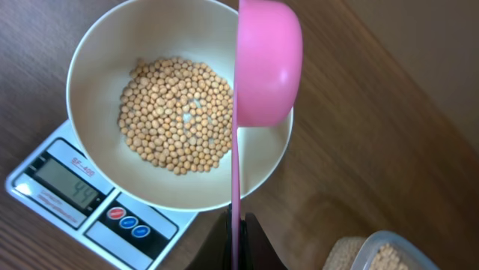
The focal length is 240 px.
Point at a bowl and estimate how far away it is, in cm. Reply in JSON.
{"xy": [148, 29], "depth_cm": 20.6}
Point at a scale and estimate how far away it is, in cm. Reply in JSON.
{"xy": [130, 231], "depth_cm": 22.9}
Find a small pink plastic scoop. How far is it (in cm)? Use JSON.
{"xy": [268, 63], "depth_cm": 10.7}
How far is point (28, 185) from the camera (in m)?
0.208
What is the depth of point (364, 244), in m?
0.264
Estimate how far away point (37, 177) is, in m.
0.211
